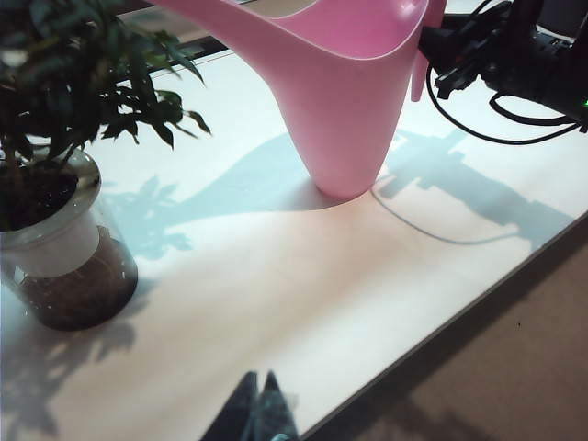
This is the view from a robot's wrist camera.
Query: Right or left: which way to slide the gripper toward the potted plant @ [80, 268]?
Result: Left
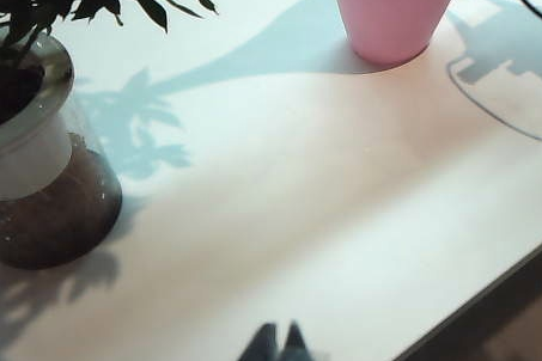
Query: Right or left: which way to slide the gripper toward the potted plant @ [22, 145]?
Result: Left
